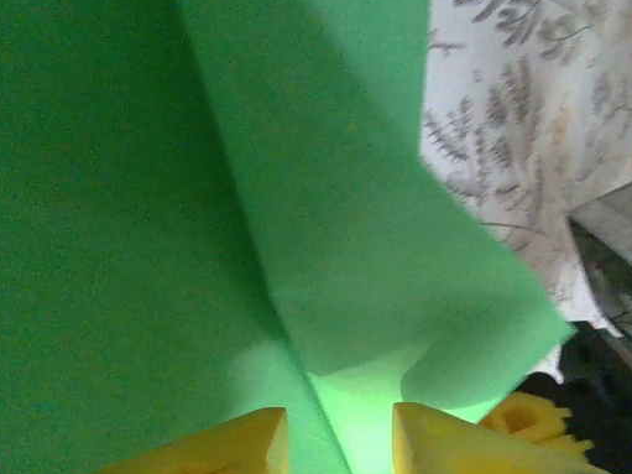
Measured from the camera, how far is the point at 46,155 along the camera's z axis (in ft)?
0.21

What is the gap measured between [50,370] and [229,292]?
1.26 inches

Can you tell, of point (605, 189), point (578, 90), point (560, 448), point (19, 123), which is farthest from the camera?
point (605, 189)

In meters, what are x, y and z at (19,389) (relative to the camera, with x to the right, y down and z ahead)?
(-0.043, 0.022, 0.070)

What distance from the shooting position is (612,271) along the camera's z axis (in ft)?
0.43

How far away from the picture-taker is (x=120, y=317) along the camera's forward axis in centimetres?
7.8

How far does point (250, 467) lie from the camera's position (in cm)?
6.8

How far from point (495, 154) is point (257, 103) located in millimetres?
93

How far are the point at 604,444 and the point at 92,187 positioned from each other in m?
0.15

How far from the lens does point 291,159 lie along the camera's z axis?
0.09 metres

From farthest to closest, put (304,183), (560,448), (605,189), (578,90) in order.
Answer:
(605,189)
(578,90)
(560,448)
(304,183)

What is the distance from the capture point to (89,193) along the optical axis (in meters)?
0.07

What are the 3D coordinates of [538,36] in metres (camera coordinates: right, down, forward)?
(0.071, -0.063, 0.151)

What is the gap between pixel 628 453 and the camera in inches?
4.98

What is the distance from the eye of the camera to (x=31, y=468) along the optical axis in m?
0.07

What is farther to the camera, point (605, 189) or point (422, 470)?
point (605, 189)

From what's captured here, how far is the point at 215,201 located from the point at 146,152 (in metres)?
0.01

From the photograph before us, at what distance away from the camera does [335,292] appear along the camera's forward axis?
10.6cm

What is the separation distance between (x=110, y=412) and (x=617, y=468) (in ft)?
0.42

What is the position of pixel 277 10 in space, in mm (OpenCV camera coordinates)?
(-7, -39, 84)

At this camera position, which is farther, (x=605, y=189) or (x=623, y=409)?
(x=605, y=189)

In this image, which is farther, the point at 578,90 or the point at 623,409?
the point at 578,90

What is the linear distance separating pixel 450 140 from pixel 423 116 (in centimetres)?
1.5
